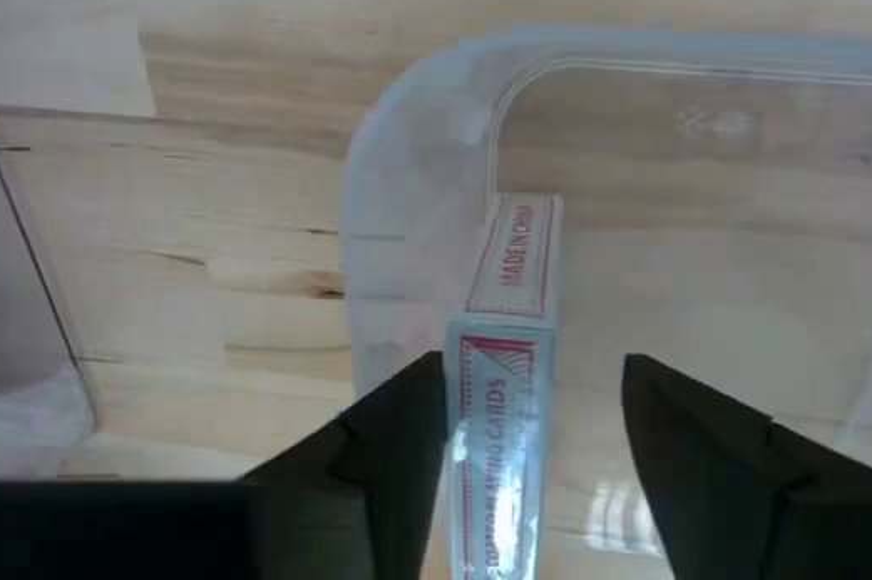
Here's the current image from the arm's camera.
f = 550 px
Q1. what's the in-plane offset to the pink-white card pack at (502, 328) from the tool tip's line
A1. Left 0.8 cm, up 1.7 cm.

